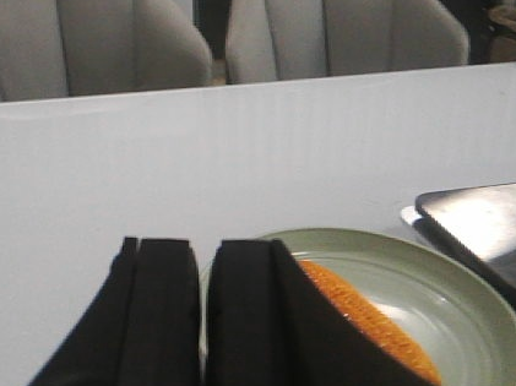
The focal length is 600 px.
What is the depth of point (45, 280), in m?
0.457
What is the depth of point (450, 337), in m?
0.380
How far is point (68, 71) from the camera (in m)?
1.134
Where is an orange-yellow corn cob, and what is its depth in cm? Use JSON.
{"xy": [390, 337], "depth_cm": 32.6}
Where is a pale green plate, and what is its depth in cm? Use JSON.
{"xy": [468, 331], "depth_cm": 38.1}
